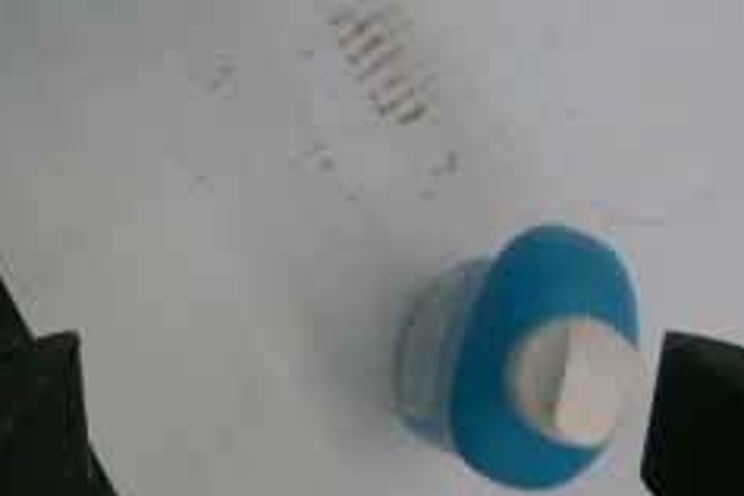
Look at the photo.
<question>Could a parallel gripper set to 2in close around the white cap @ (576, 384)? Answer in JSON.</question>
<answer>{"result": true}</answer>
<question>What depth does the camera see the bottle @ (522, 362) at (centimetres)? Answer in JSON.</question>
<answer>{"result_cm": 17.7}</answer>
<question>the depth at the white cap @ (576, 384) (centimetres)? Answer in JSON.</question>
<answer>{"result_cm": 16.7}</answer>
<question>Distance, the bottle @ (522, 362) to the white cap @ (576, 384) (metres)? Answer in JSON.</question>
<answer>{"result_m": 0.015}</answer>
